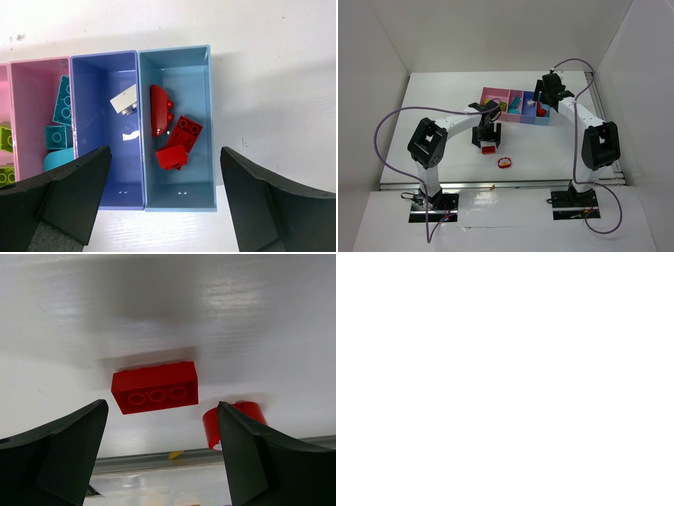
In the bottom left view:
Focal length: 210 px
In real life, the red brick at <156, 387> is about 6 centimetres long.
A grasp on the red brick at <156, 387> requires a jaw opening of about 4 centimetres.
In camera coordinates, the red brick at <156, 387> has a depth of 15 centimetres.
